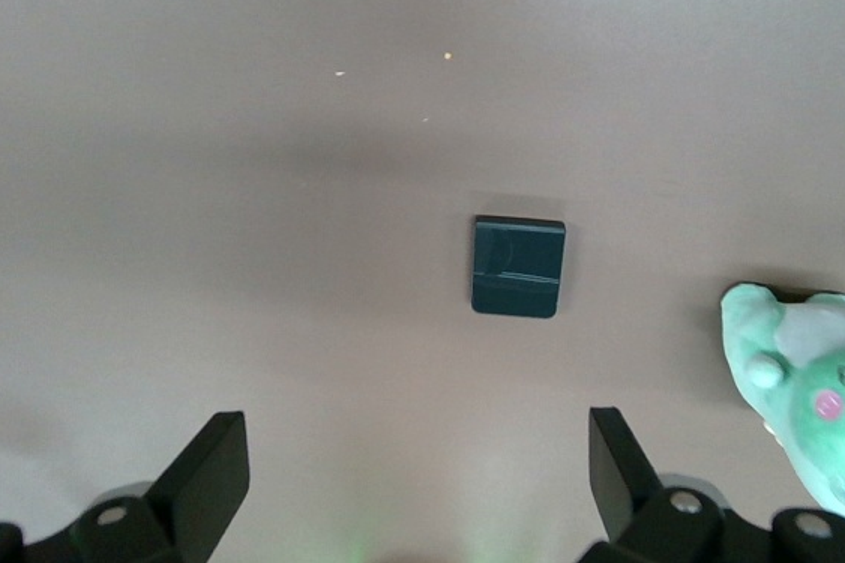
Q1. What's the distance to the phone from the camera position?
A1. approx. 46.6 cm

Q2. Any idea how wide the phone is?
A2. approx. 7.0 cm

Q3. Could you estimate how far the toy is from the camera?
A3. approx. 32.5 cm

